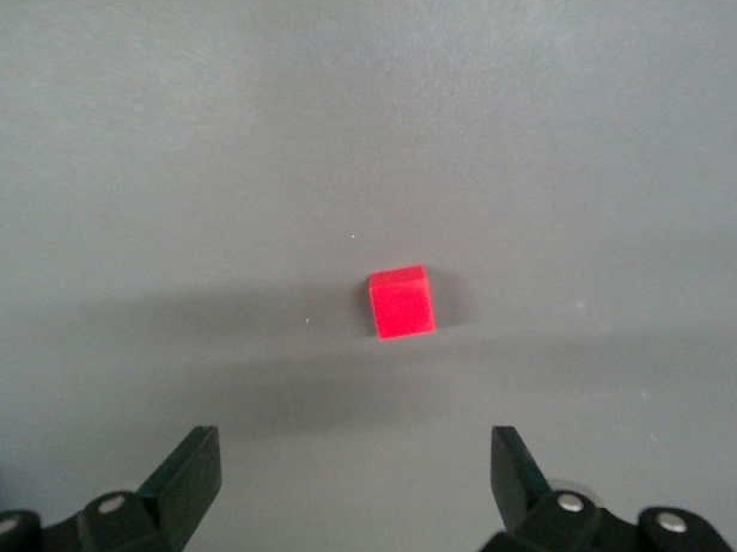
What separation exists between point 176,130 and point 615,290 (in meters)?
0.314

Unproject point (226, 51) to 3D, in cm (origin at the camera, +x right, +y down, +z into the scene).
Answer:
(-8.7, -13.8, 28.6)

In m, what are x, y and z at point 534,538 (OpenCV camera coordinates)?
(0.033, 0.053, 0.092)

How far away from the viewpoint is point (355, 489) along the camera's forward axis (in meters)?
0.357

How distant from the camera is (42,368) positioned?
0.336 m

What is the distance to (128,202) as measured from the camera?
308 millimetres

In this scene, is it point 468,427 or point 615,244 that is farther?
point 468,427

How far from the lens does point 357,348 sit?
330 millimetres

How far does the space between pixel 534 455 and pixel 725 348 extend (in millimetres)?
159

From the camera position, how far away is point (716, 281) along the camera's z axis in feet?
1.038

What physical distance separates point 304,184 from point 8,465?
31.5 cm

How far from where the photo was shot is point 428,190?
0.305 meters

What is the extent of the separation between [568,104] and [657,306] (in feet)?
0.508

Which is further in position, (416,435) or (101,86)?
(416,435)

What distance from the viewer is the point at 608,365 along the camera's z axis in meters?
0.332

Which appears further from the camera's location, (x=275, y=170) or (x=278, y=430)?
(x=278, y=430)

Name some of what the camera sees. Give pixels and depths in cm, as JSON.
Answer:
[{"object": "red cube", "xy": [401, 302], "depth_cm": 28.9}]

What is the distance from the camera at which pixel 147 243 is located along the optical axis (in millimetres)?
314
